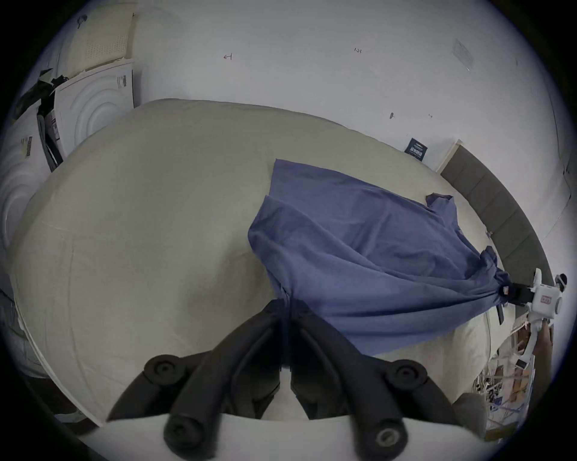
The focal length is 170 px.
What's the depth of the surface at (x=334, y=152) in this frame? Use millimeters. 459mm
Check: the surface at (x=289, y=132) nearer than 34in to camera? yes
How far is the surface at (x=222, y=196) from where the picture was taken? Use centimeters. 24.5cm
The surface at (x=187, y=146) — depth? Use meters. 0.317m
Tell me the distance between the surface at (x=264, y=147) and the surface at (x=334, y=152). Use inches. 8.4in
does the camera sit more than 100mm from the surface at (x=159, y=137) yes
